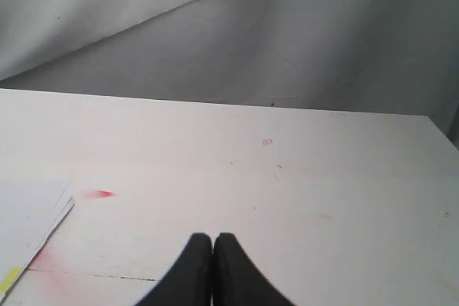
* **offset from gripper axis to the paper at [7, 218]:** 20 centimeters left / 11 centimeters down
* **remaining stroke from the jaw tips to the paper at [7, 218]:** 26 centimeters
